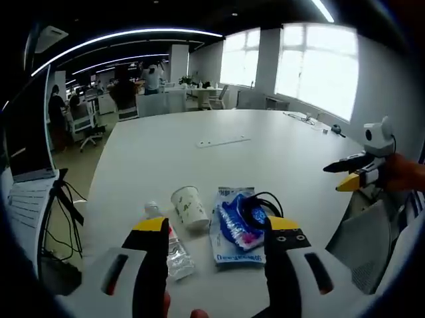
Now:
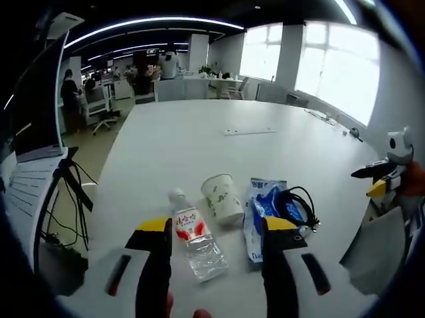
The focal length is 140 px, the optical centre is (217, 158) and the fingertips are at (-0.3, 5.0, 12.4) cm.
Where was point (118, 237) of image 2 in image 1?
[108, 245]
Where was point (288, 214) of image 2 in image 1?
[253, 218]
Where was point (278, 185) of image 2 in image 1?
[243, 192]
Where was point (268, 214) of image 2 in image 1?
[234, 220]
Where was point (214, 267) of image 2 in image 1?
[182, 267]
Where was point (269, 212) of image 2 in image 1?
[234, 218]
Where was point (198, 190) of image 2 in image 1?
[170, 201]
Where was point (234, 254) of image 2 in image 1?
[202, 256]
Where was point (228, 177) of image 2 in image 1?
[192, 189]
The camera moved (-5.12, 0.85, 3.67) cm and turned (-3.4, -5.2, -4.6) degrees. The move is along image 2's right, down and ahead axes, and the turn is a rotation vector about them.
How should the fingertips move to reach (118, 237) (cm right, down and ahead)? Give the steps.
Match in image 1: (108, 245)
Lens distortion: too large to triangulate
Depth ≈ 18.5 cm
Right of the camera ≈ -18.8 cm
Down from the camera ≈ 15.1 cm
From the fingertips = (right, down, depth) - fingertips = (-18.8, 15.1, 18.5) - (-0.3, 5.0, 12.4) = (-18.5, 10.1, 6.1) cm
Between the fingers? no
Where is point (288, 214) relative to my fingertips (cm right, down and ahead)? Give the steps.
Match in image 1: (253, 218)
Lens distortion: too large to triangulate
Depth ≈ 24.2 cm
Right of the camera ≈ 14.5 cm
Down from the camera ≈ 11.4 cm
From the fingertips = (right, down, depth) - fingertips = (14.5, 11.4, 24.2) - (-0.3, 5.0, 12.4) = (14.8, 6.4, 11.8) cm
Between the fingers? no
